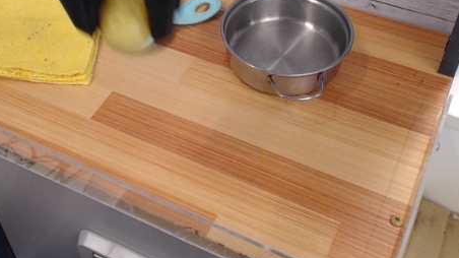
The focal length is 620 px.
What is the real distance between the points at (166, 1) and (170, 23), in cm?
1.7
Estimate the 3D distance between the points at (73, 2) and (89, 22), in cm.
1.8
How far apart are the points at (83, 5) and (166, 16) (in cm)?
4.4
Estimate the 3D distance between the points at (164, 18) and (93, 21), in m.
0.045
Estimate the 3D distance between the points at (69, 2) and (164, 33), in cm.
5.2
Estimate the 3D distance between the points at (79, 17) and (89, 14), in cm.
0.6
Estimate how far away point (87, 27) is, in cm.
33.7
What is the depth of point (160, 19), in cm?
32.1
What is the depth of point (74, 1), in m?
0.320
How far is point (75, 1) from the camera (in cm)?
32.0
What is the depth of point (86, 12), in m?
0.328
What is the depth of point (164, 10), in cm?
31.4
